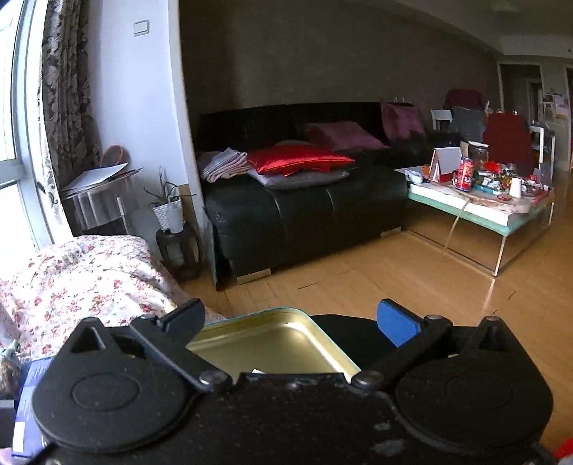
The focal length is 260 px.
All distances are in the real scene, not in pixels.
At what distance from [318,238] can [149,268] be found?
30.73 inches

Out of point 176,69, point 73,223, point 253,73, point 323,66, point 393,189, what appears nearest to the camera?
point 73,223

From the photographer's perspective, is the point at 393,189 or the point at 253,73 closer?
the point at 393,189

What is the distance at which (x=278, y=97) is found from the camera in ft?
7.62

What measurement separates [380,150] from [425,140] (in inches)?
43.88

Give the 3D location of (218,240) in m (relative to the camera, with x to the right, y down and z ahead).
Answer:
(-0.294, 0.020, 1.026)

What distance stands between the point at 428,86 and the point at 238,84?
254.3cm

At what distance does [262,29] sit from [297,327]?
2692 millimetres

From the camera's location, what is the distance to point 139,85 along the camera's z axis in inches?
37.54

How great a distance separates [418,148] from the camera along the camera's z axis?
2.15 metres

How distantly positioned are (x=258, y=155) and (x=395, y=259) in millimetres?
804

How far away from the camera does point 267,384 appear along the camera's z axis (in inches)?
2.14

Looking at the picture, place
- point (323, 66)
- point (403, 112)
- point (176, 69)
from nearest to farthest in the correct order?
point (176, 69) → point (323, 66) → point (403, 112)

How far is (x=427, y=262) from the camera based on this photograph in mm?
1116

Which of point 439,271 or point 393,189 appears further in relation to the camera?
point 393,189

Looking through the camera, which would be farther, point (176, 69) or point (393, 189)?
point (393, 189)

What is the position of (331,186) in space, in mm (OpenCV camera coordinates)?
(162, -215, 1138)

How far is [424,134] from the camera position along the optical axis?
2641 millimetres

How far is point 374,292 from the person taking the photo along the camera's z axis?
0.99 m

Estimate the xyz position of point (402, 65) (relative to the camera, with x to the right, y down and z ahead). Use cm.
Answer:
(136.2, -212.8, 265.4)

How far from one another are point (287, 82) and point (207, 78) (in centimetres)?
77.6

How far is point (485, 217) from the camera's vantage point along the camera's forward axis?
2.932ft

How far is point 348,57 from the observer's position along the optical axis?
7.907 ft
